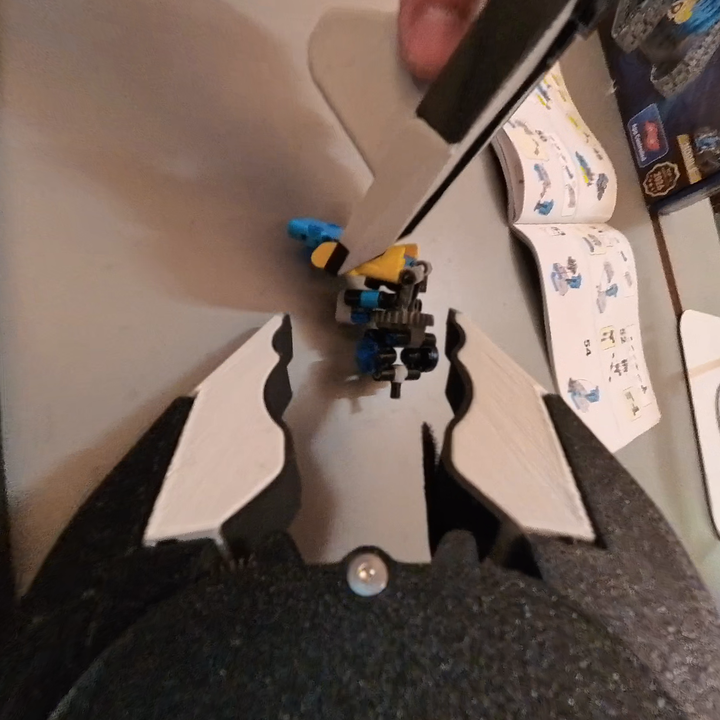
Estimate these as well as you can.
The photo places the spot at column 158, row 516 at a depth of 6.5cm.
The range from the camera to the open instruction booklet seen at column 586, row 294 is 26.0cm.
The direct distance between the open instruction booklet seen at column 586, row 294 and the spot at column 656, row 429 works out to 14.4cm.
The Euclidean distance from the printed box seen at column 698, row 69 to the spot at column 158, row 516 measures 50.1cm.
